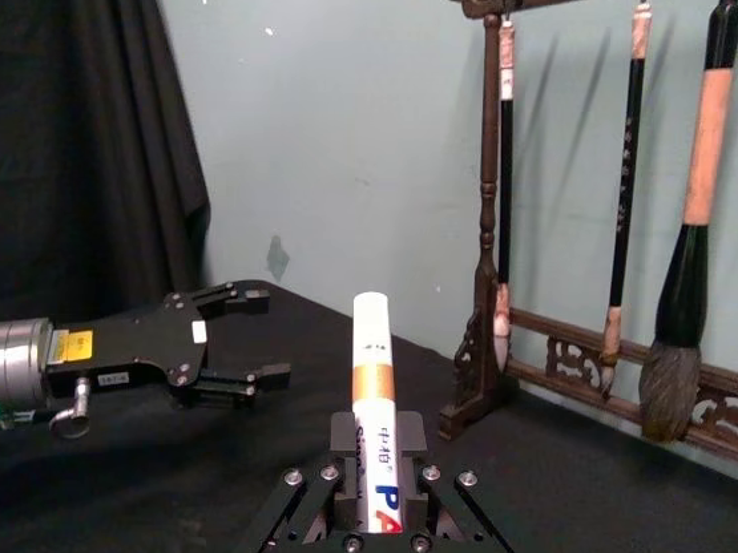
The marker @ 371,395 is how far from the camera? (Unit: cm)
16.4 centimetres
Camera-wise, the point at 53,65 or the point at 519,489, which is closer?
the point at 519,489
Looking at this photo, would you say the point at 706,445 is nearer to the camera than the point at 57,459? True or false?
true
For this image, determine the depth of the point at 136,515. (Unit: cm)
37.3 centimetres
Let me know the depth of the point at 350,100. (Unit: cm)
60.0 centimetres
Give me the depth of the point at 8,492. (Unit: cm)
39.9 centimetres
